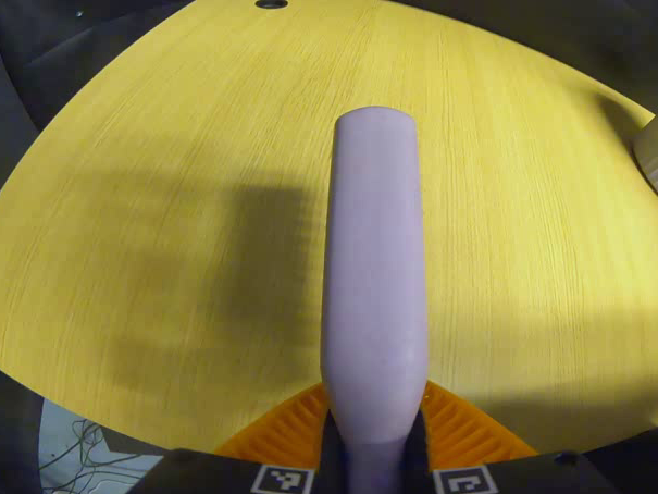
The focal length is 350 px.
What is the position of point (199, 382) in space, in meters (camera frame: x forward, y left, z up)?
(0.186, 0.080, -0.093)

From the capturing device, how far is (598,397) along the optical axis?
20.1 centimetres

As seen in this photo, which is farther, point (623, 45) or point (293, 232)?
point (623, 45)

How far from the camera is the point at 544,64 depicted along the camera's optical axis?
0.44m

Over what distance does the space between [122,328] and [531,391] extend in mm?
286

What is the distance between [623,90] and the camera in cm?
45.8

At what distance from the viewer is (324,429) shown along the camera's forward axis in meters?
0.10

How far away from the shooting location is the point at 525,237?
0.26 metres

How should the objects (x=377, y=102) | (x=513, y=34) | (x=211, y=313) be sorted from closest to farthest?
(x=211, y=313) → (x=377, y=102) → (x=513, y=34)

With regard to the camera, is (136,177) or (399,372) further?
(136,177)

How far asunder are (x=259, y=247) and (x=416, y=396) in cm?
16.0

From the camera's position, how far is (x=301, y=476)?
0.07m

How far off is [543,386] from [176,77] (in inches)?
18.15

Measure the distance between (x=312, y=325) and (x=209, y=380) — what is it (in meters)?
0.08

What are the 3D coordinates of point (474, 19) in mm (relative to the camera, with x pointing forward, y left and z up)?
(436, -238, 444)

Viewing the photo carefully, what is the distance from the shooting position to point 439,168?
28.8 cm

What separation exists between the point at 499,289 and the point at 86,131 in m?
0.40

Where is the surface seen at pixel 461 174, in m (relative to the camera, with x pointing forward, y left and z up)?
(0.287, -0.118, 0.073)

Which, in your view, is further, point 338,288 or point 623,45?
point 623,45

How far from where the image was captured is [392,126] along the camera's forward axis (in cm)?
12.9

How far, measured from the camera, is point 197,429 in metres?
0.17

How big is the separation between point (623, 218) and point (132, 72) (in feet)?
1.96

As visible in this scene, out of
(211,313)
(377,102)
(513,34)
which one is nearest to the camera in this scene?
(211,313)
